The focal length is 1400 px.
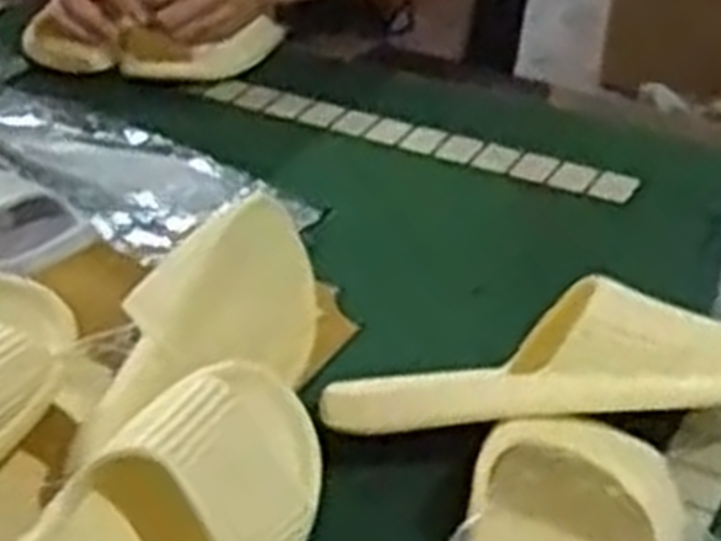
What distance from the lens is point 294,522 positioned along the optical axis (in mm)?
691

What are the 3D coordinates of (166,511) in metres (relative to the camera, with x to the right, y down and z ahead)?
(-0.088, 0.110, 0.629)

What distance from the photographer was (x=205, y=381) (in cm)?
70.8

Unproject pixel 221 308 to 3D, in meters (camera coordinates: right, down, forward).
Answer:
(-0.075, 0.020, 0.744)

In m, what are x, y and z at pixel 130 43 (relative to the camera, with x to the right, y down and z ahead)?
(-0.190, -0.188, 1.144)

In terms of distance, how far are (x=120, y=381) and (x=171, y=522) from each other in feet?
0.36

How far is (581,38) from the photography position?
2.58 m

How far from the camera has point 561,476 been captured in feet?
2.21

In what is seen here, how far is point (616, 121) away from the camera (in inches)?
43.56

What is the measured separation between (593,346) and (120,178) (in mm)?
409

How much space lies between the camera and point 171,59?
1158mm

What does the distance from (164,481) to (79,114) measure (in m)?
0.56

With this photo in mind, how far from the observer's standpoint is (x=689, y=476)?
77.1cm

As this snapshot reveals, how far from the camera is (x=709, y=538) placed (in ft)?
2.42

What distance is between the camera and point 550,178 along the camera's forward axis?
1.06 metres

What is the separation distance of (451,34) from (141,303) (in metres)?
0.69

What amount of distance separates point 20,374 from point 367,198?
1.474 ft
